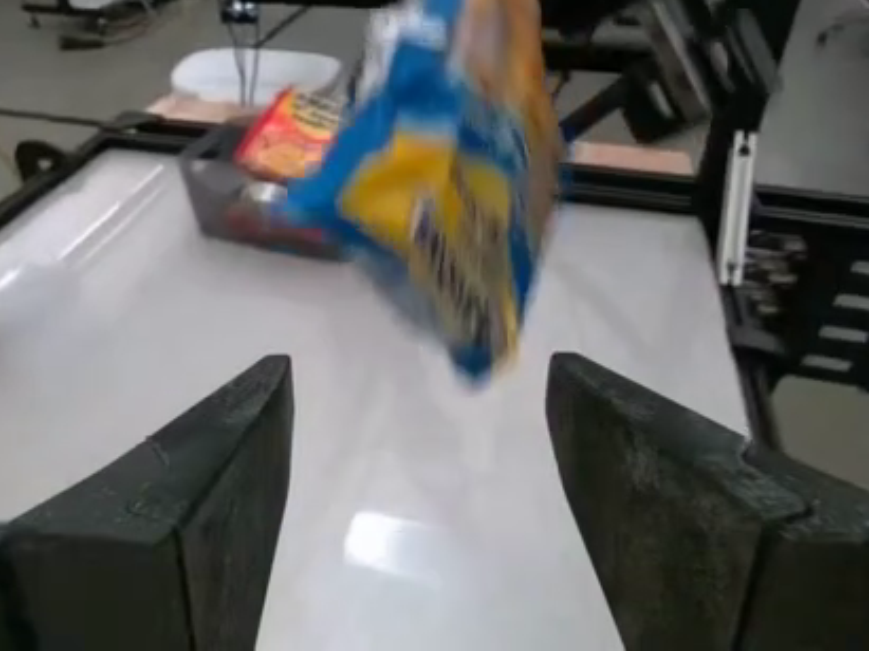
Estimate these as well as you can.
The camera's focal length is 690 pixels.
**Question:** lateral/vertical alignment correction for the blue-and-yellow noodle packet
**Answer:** 0.3 in to the right, then 0.5 in up

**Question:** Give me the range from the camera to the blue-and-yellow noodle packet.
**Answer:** 7.4 in

